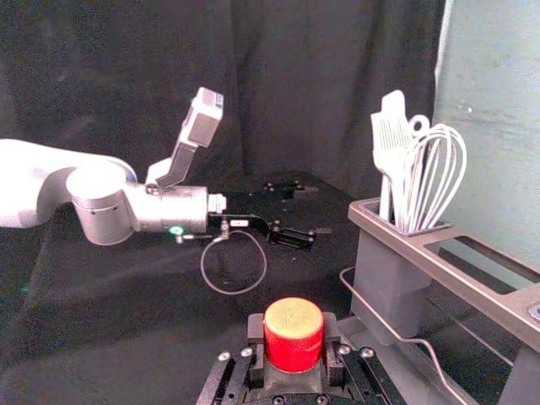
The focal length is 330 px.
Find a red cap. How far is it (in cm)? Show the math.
Location: (293, 320)
Edge pixels: (294, 298), (294, 371)
Size in pixels = 371 - 298 = 73 px
Real size ~ 3.0 cm
Distance = focal length * real size / size in pixels = 330 * 3.0 / 73 = 13.6 cm
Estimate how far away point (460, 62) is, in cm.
76.5
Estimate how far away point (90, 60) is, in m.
0.67
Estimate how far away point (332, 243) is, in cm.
55.9
